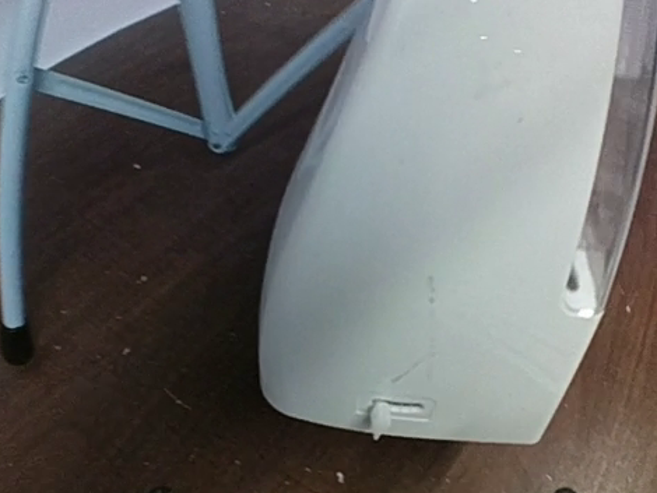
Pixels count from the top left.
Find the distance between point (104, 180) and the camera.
33.0 centimeters
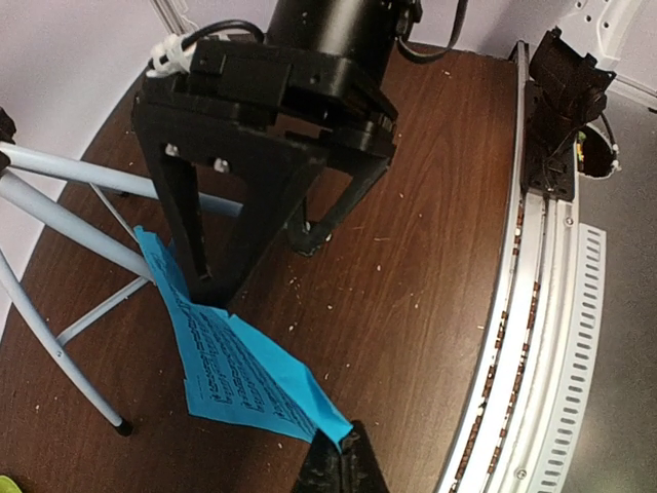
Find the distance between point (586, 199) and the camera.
34.2 centimeters
